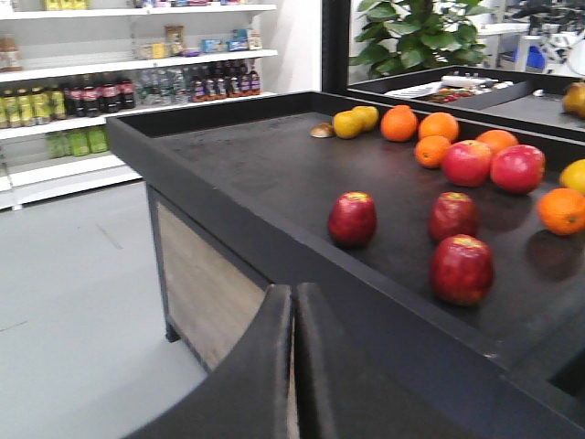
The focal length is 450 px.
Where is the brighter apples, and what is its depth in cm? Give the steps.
Position in the image: (515, 170)
Edge pixels: (517, 144), (517, 194)
Apparent size = 194 - 144 = 50 px
True size ≈ 9.3 cm
Distance from the camera = focal length * true size / apparent size = 450 * 9.3 / 50 = 83.7 cm
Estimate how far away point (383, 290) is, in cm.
47.4
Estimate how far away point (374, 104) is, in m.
1.375
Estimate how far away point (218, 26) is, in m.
3.327
